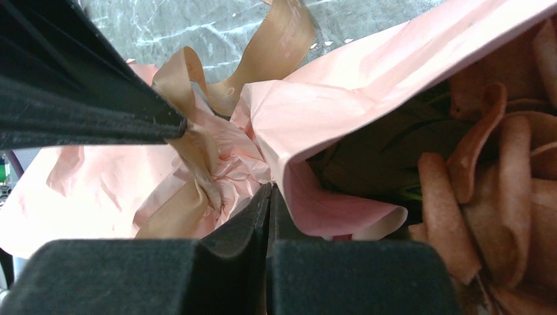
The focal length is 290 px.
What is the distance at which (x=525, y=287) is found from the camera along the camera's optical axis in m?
0.067

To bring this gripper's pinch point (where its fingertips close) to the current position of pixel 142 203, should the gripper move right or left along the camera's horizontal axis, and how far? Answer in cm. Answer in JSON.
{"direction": "left", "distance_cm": 7.2}

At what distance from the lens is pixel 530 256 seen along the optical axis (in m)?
0.067

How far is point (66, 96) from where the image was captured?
0.092 metres

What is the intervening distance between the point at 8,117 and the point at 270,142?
0.074 meters

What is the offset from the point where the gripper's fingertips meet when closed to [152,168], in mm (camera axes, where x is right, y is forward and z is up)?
(-68, 9, 12)

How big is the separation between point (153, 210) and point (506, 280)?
14.6 centimetres

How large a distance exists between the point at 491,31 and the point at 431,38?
0.058ft

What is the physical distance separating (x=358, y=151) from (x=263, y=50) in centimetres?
6.9

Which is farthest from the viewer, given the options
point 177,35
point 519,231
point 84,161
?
point 177,35

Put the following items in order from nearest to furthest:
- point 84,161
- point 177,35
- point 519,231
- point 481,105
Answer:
point 519,231, point 481,105, point 84,161, point 177,35

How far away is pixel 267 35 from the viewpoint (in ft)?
0.455

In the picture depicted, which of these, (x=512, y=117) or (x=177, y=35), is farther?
(x=177, y=35)

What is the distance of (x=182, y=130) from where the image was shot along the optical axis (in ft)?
0.416

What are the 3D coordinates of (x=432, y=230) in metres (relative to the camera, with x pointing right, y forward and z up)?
(0.041, 0.077, -0.020)

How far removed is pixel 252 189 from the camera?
0.467ft

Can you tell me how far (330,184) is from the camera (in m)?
0.121

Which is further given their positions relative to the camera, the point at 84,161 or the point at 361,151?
the point at 84,161

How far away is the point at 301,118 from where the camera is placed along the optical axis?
92 mm

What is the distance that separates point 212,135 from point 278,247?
0.112 meters

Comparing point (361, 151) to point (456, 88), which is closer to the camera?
point (456, 88)

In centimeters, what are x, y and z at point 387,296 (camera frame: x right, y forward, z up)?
(1.1, 2.9, -1.4)

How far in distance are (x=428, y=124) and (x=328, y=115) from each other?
0.038 metres

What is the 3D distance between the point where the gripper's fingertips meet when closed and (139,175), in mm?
79

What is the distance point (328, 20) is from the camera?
5.43 inches

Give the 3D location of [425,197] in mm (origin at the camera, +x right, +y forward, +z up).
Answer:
(42, 84, -12)

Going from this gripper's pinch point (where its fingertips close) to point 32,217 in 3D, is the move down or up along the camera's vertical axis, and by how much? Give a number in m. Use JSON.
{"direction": "down", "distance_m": 0.023}
